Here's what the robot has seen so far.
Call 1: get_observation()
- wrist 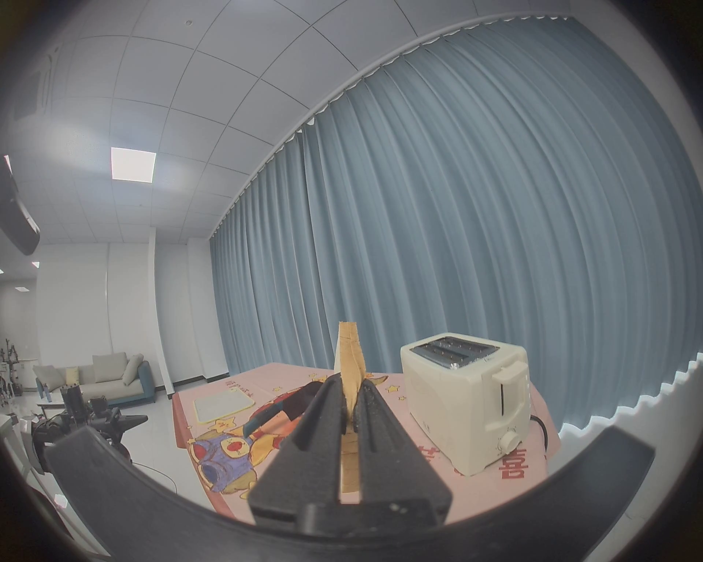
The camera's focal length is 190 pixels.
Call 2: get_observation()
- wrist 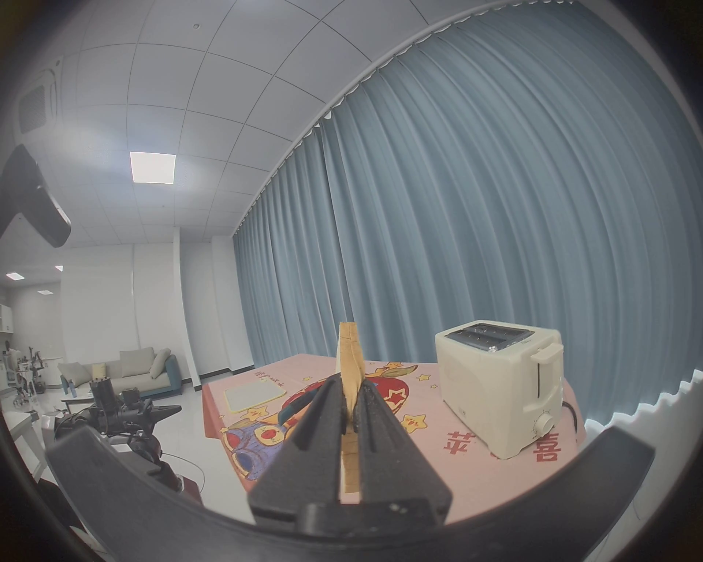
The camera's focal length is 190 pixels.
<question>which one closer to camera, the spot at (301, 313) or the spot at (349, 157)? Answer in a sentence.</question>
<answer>Comparing the spot at (301, 313) and the spot at (349, 157), the smaller distance from the camera belongs to the spot at (349, 157).</answer>
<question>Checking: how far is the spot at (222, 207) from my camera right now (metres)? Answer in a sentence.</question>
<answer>The spot at (222, 207) has a depth from the camera of 2.7 m.</answer>
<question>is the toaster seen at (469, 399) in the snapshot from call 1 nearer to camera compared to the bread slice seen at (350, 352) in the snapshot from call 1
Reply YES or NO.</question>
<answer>NO</answer>
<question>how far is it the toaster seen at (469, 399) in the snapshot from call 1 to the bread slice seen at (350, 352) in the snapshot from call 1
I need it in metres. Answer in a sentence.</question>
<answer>The estimated distance from the bread slice seen at (350, 352) in the snapshot from call 1 to the toaster seen at (469, 399) in the snapshot from call 1 is 0.2 m.</answer>
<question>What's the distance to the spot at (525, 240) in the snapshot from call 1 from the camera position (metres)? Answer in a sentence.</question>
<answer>The camera sees the spot at (525, 240) in the snapshot from call 1 at a depth of 0.7 m.</answer>
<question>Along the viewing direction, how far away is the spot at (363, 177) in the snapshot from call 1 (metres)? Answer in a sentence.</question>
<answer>From where the picture was taken, the spot at (363, 177) in the snapshot from call 1 is about 1.2 m away.</answer>
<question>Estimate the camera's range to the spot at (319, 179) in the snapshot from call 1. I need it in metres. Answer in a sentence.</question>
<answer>The distance from the camera to the spot at (319, 179) in the snapshot from call 1 is 1.5 m.</answer>
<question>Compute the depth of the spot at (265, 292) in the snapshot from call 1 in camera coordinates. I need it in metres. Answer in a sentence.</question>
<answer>The spot at (265, 292) in the snapshot from call 1 sits 2.0 m from the camera.</answer>
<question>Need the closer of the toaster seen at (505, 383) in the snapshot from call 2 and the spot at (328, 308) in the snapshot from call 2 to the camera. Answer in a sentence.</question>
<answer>Of the toaster seen at (505, 383) in the snapshot from call 2 and the spot at (328, 308) in the snapshot from call 2, the shallower in depth is the toaster seen at (505, 383) in the snapshot from call 2.</answer>
